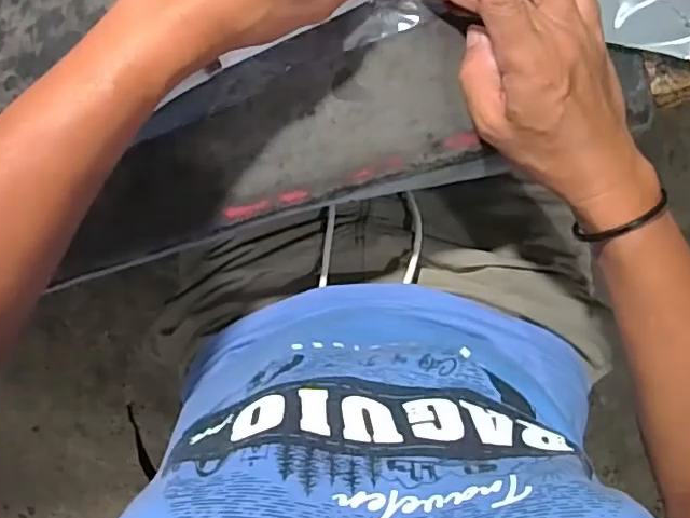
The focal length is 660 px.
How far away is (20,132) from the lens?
10.53 inches

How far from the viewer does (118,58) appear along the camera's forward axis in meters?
0.28

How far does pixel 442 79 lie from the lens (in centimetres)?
36.0

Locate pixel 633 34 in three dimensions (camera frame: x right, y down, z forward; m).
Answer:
(0.170, -0.127, 0.343)

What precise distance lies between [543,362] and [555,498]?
234 millimetres

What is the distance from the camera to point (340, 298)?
0.47 m

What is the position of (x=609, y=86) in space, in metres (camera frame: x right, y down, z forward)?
(0.145, -0.092, 0.331)

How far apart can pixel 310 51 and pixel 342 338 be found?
171 millimetres

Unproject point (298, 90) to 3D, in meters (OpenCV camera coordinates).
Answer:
(-0.026, -0.096, 0.369)

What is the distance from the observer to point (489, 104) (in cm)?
32.9

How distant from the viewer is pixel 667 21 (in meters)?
0.34

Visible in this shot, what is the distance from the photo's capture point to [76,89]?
27.5 centimetres

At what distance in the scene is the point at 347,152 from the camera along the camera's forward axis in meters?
0.37

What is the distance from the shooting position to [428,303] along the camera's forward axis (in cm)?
46.9

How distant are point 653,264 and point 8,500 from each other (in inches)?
59.75
